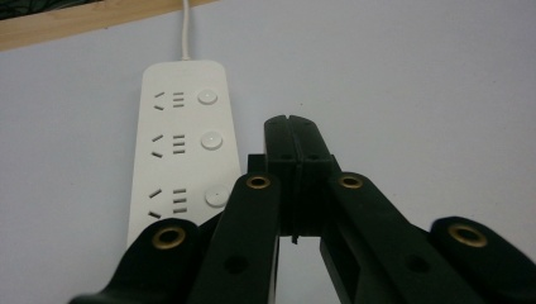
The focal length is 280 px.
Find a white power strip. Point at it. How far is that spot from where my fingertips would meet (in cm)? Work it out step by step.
Where the fingertips would meet: pixel (280, 140), depth ≈ 10.8 cm
White power strip: pixel (186, 165), depth ≈ 18.2 cm
Ahead = object depth - fingertip depth = 18.2 - 10.8 = 7.4 cm
Right of the fingertips ≈ -5.9 cm
Down from the fingertips ≈ 1.3 cm
Straight-line distance = √(ahead² + right² + down²) = √(7.4² + (-5.9)² + 1.3²) = 9.6 cm
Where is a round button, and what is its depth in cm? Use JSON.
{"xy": [207, 96], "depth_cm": 21.7}
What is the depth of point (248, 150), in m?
0.232
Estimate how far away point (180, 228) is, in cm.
6.4
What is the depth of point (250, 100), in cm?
26.5
